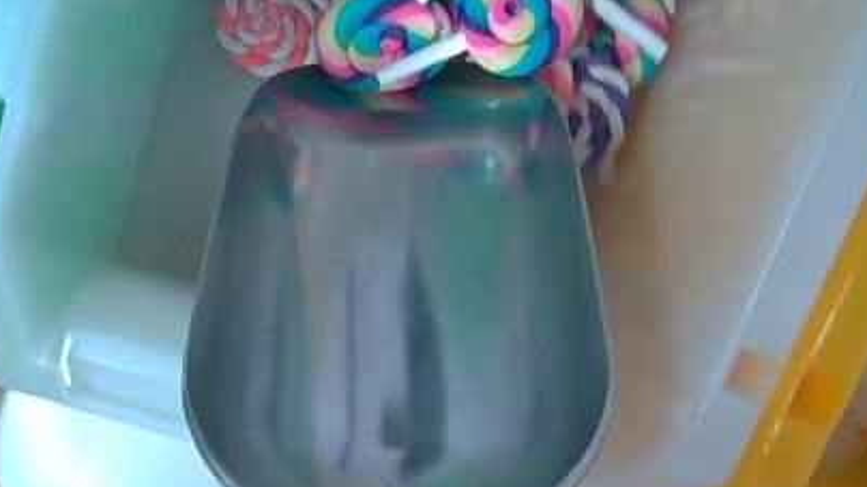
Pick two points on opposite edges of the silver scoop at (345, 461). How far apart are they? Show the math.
Physical size: about 4.7 cm
Endpoints: (207, 461), (591, 461)
Apparent size = 591 - 207 = 384 px
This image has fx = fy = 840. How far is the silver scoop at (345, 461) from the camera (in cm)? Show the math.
Depth = focal length * physical size / apparent size = 840 * 4.7 / 384 = 10.3 cm
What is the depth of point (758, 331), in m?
0.119
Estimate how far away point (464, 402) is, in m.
0.107
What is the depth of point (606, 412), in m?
0.106
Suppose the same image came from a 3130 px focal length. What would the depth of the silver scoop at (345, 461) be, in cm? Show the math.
Depth = focal length * physical size / apparent size = 3130 * 4.7 / 384 = 38.3 cm
